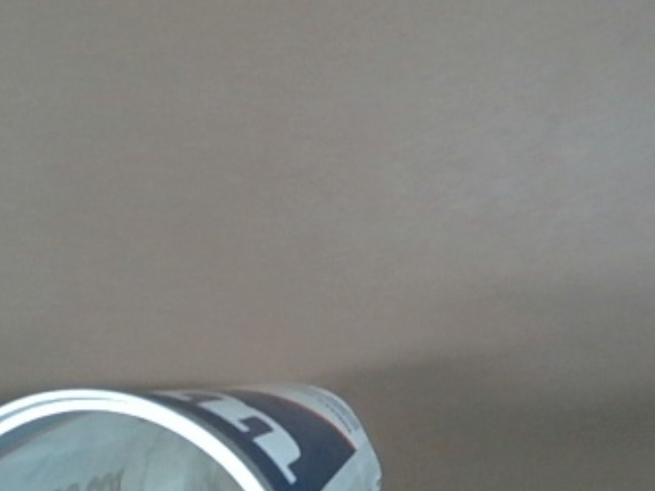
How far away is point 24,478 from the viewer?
176 mm

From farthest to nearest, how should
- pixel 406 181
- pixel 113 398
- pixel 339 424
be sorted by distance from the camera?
pixel 406 181, pixel 339 424, pixel 113 398

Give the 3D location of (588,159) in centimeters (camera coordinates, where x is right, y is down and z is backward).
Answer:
(14.2, -4.6, -41.3)

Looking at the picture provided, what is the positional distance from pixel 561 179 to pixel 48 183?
0.26m

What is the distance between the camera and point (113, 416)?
0.678 ft

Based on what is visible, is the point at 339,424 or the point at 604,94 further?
the point at 604,94

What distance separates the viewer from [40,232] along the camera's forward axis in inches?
14.48

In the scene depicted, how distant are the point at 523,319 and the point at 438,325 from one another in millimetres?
48

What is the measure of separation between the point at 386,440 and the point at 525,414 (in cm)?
7.8

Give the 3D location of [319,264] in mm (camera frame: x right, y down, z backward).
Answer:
(-4, 10, -389)

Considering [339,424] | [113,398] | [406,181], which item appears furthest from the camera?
[406,181]

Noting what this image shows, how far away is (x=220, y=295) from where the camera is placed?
0.38m

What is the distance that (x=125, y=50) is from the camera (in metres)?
0.38

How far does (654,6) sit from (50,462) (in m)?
0.39

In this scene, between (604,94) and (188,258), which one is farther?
(604,94)

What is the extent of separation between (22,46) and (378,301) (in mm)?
210

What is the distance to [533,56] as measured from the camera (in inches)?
16.10

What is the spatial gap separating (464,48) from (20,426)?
31.3 centimetres

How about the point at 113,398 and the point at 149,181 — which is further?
the point at 149,181

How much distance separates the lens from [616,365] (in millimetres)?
414

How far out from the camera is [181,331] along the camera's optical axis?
0.38m

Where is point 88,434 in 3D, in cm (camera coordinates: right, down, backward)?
(-6.1, 4.8, -19.5)

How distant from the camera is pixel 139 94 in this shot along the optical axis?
37.6 cm
